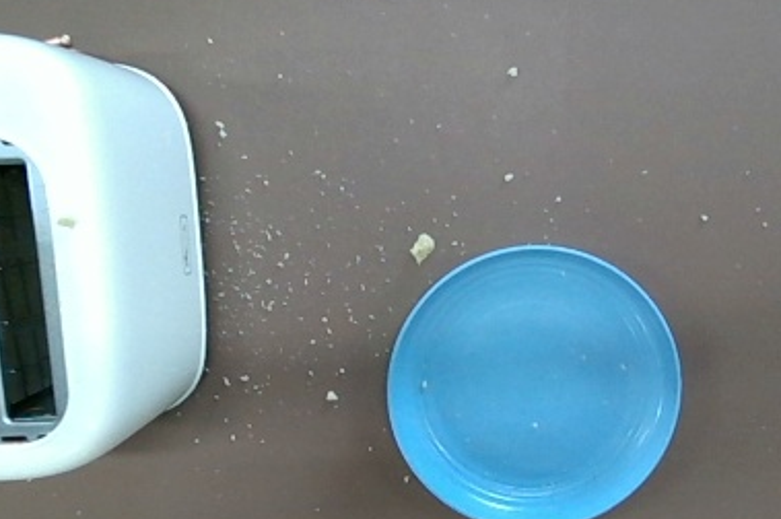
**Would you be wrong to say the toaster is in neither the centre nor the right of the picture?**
no

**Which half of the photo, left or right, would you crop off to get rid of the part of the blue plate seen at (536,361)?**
right

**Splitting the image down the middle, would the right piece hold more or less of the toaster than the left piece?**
less

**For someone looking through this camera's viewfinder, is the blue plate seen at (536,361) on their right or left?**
right

